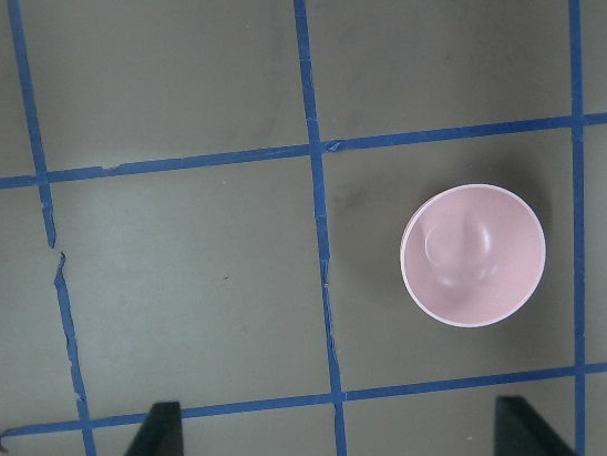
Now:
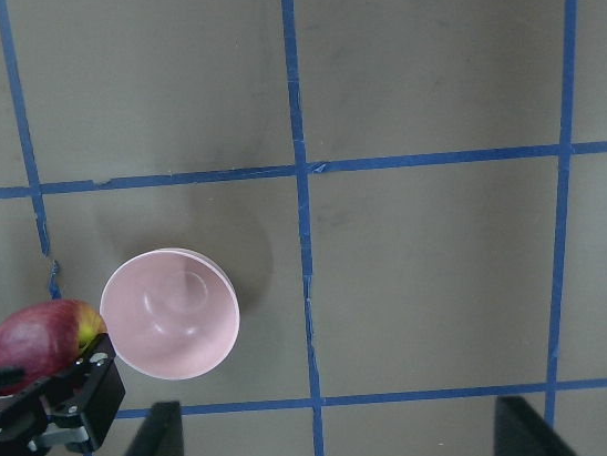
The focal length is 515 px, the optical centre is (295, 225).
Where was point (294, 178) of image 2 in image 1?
[308, 157]
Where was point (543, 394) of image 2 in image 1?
[572, 379]
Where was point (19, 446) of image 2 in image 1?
moved
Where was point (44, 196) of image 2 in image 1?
[52, 185]
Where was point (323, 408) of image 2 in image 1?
[345, 404]
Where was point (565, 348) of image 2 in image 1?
[592, 328]
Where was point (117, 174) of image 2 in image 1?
[128, 159]
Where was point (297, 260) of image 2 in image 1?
[313, 243]
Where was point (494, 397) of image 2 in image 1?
[522, 384]
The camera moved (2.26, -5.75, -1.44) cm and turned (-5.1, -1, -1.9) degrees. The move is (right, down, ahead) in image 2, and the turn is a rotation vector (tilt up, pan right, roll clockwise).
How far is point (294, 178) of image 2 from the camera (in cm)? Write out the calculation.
Match in image 1: (308, 157)
Lens distortion: small
With the camera's turn undone = (308, 157) rotated by (5.1, 1, 1.9) degrees = (320, 110)
Disparity in y = 110 - 178 = -68 px
Pixels from centre = 110 - 225 = -115 px
Depth = (focal length * move down - pixels from centre * move ahead) / disparity = (515 * (-5.75) - (-115) * (-1.44)) / (-68) = (-2961.25 - 165.6) / (-68) = -3126.85 / (-68) = 46.0 cm
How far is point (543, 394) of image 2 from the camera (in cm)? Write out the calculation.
Match in image 1: (572, 379)
Lens distortion: small
With the camera's turn undone = (572, 379) rotated by (5.1, 1, 1.9) degrees = (573, 340)
Disparity in y = 340 - 394 = -54 px
Pixels from centre = 340 - 225 = 115 px
Depth = (focal length * move down - pixels from centre * move ahead) / disparity = (515 * (-5.75) - 115 * (-1.44)) / (-54) = (-2961.25 - (-165.6)) / (-54) = -2795.65 / (-54) = 51.8 cm
